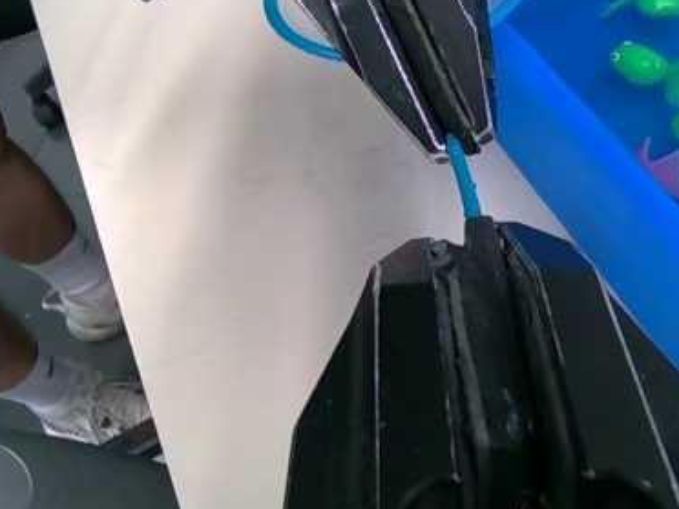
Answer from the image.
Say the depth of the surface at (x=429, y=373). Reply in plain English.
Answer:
It's about 6.5 cm away.
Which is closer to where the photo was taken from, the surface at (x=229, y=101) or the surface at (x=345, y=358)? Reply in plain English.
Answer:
The surface at (x=345, y=358) is closer.
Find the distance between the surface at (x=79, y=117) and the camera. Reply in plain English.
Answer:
The camera is 39.7 cm from the surface at (x=79, y=117).
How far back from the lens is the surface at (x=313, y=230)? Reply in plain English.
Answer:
Roughly 30.8 cm.
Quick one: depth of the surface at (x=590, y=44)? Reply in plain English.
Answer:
Somewhere near 29.8 cm.
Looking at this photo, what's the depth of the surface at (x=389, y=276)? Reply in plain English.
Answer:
I'd say 7.6 cm.
